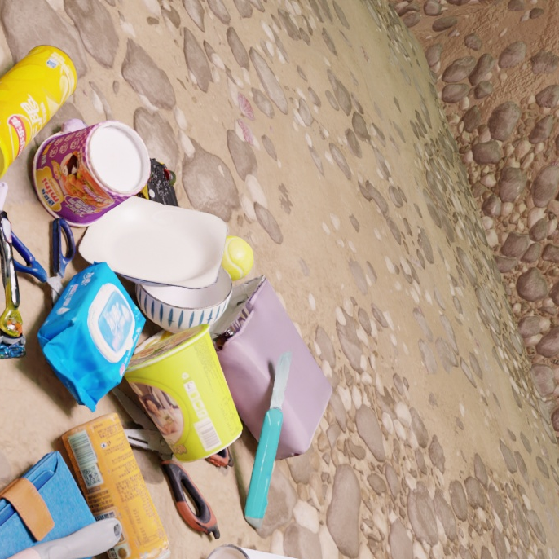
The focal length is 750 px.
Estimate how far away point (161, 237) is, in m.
0.87
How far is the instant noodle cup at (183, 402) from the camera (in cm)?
81.1
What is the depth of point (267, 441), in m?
0.90
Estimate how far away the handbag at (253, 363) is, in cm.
97.7
